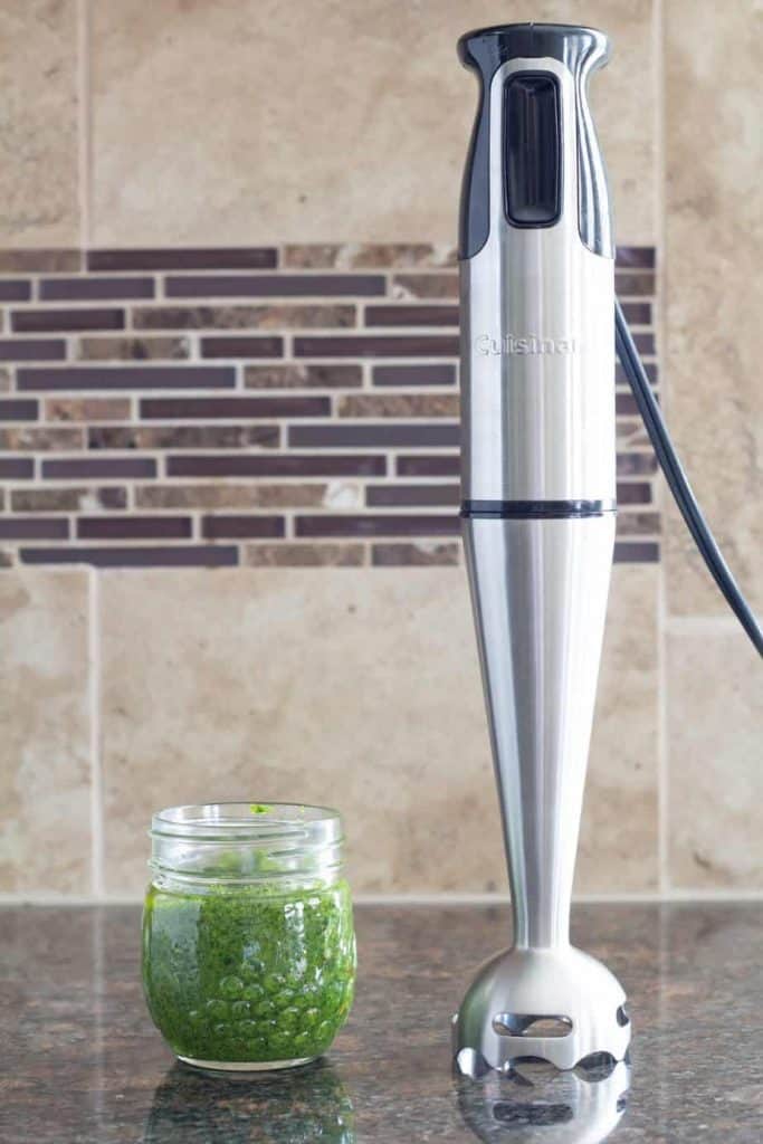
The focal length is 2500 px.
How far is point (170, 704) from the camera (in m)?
1.231
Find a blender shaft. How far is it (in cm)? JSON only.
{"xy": [541, 695], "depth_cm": 90.0}
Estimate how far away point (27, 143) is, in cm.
122.4
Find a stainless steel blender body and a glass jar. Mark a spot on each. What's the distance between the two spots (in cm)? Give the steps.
Stainless steel blender body: at (534, 513), depth ≈ 89.1 cm
Glass jar: at (248, 934), depth ≈ 91.3 cm
Gap across the image ≈ 18.5 cm
Depth gap = 91.3 − 89.1 = 2.2 cm
Straight-line distance = √(gap across the image² + depth gap²) = √(18.5² + 2.2²) = 18.6 cm
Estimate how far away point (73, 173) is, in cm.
122.5
